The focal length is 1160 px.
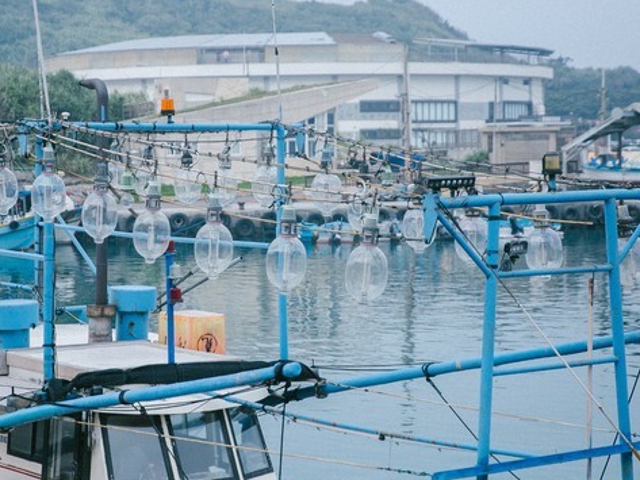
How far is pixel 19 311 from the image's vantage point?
46.2 ft

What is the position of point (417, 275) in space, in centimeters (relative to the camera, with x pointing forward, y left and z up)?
(5475, -456, -165)

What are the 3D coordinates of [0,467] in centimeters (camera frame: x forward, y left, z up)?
(1298, 358, -255)

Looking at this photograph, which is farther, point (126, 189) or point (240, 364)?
point (126, 189)

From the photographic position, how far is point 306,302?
4619 cm

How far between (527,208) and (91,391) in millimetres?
51517

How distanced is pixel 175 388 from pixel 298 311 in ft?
109

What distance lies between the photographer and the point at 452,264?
194 feet

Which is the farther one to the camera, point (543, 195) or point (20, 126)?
point (20, 126)

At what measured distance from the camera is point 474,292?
48.7 m

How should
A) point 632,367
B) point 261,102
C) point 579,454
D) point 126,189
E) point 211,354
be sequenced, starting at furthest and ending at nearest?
point 261,102
point 632,367
point 126,189
point 211,354
point 579,454

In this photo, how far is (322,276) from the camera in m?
54.0

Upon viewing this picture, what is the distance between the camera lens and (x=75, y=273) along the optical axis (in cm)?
5404

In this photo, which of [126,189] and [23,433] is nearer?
[23,433]

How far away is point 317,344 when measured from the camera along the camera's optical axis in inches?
1493

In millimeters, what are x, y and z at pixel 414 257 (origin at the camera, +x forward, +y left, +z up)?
(62818, -5095, -945)

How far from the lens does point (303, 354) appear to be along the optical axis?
35.8 metres

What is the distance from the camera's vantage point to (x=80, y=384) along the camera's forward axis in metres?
11.8

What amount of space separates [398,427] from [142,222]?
1626 cm

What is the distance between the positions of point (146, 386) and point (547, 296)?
37.4m

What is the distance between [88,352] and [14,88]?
63.6 metres

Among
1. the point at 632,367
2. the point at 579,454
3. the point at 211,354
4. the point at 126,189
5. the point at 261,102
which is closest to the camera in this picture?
the point at 579,454

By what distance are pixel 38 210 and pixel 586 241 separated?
204 ft
